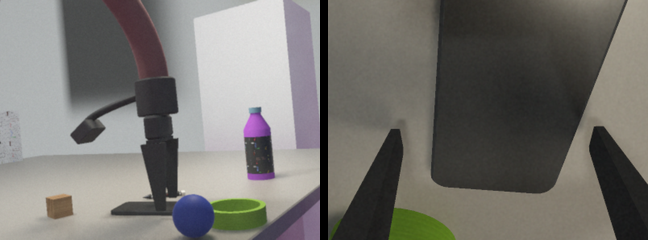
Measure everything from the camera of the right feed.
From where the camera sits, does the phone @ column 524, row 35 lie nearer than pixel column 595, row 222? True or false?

True

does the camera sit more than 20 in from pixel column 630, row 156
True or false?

False

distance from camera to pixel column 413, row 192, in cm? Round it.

22 cm

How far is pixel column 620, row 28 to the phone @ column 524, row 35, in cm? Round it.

4 cm

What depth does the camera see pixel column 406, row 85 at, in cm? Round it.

17 cm

